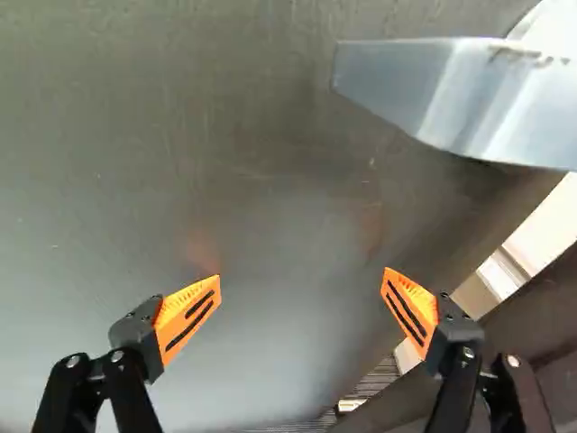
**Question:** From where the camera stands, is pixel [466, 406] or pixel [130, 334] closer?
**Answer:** Pixel [466, 406].

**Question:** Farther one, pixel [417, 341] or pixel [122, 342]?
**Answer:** Pixel [417, 341].

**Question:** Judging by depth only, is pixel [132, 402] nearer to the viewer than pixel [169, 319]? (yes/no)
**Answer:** Yes.

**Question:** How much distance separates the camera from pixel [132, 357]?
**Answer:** 98 millimeters.

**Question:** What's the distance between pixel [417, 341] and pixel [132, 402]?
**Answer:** 146 millimeters.

